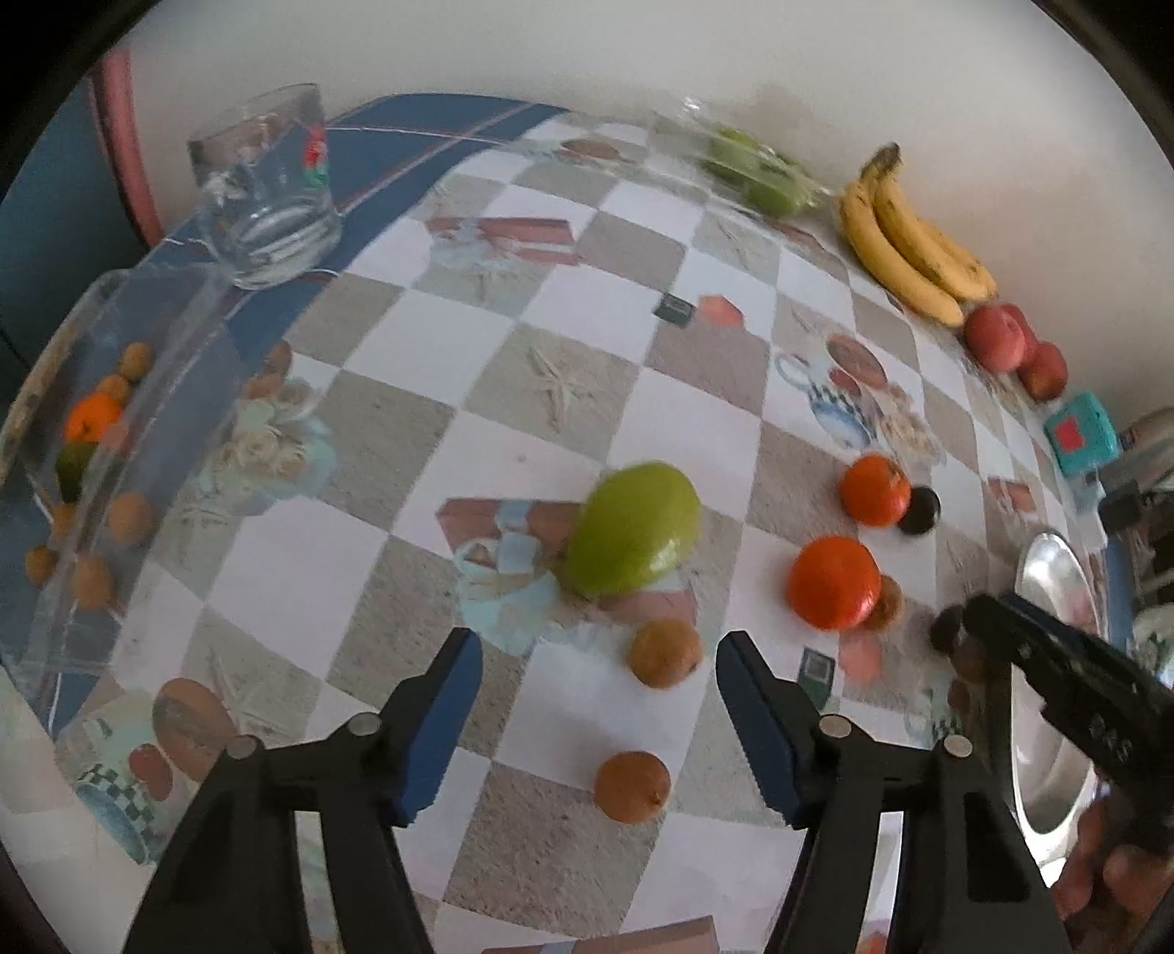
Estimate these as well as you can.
In a horizontally flipped copy of this photo, which side of the orange at (x=833, y=584) would the small brown fruit at (x=633, y=783) be on: left or right?
Answer:
right
Cutting a strip off one side of this photo to lose the orange at (x=833, y=584) but keep the green mango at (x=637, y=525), which side should I cut, left or right?
Answer:
right
Suppose the picture is drawn on a screen starting at its bottom row. Which shows up first, the orange at (x=833, y=584) or the small brown fruit at (x=633, y=783)?
Answer:
the small brown fruit
If detections are sorted by top-left-origin y in descending order, which comes first, the green mango or the small brown fruit at (x=633, y=783)?
Answer:
the small brown fruit
